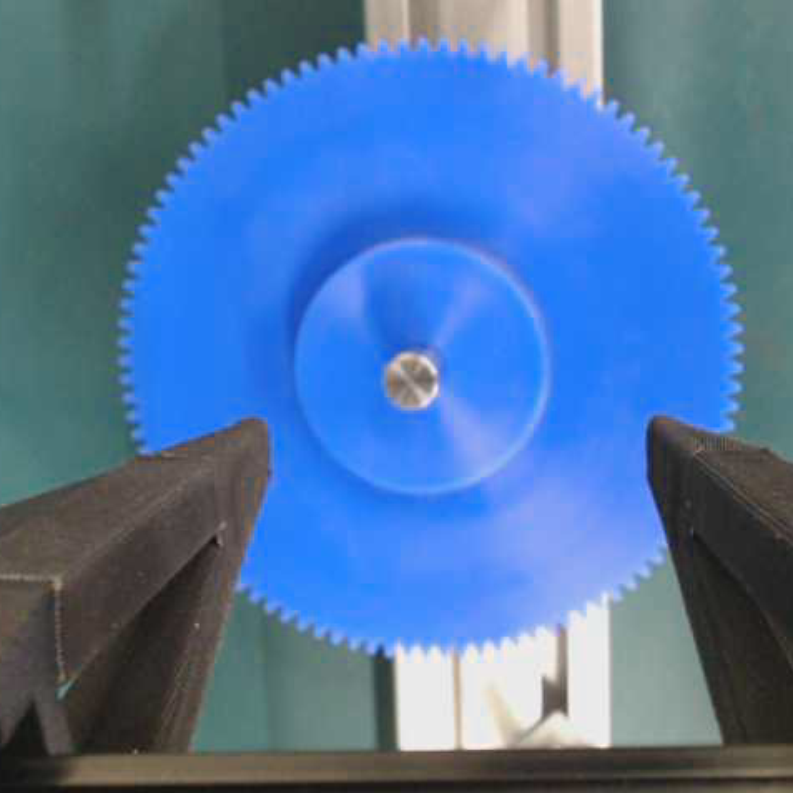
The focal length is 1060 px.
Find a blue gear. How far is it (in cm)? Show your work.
Position in the image: (438, 201)
Endpoints: (253, 91), (615, 593)
Apparent size = √((615 - 253)² + (593 - 91)²) = 619 px
Actual size ≈ 14.8 cm
Distance = focal length · actual size / apparent size = 1060 · 14.8 / 619 = 25.3 cm
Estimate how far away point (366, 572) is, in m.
0.261
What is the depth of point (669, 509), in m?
0.153
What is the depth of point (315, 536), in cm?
26.0
